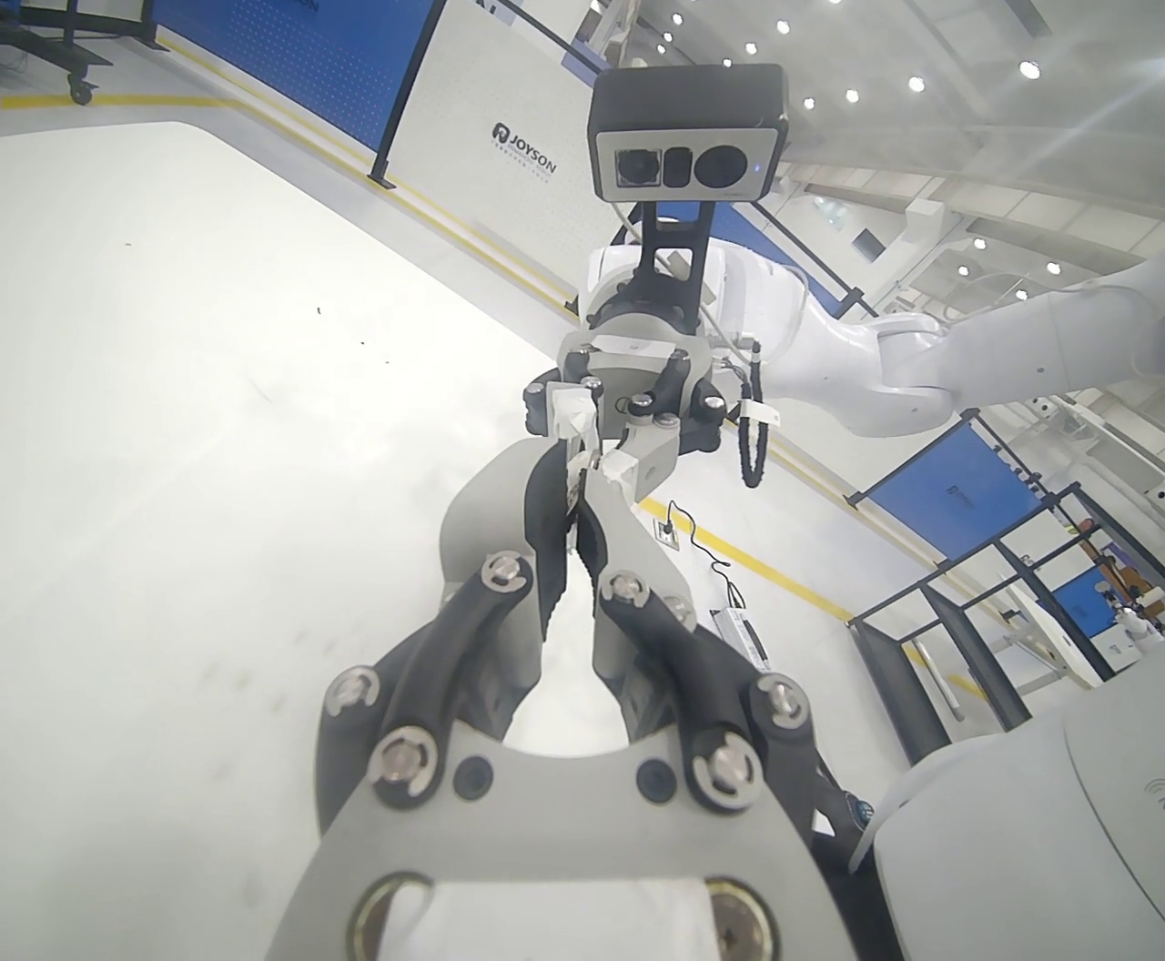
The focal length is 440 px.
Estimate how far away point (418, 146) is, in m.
2.395
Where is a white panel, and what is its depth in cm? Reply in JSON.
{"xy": [523, 155], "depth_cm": 240.6}
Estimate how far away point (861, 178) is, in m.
4.689
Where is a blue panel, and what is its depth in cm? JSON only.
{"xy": [955, 494], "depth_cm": 353.7}
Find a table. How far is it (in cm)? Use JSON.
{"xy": [180, 363], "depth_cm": 25.8}
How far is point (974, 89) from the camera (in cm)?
330.6
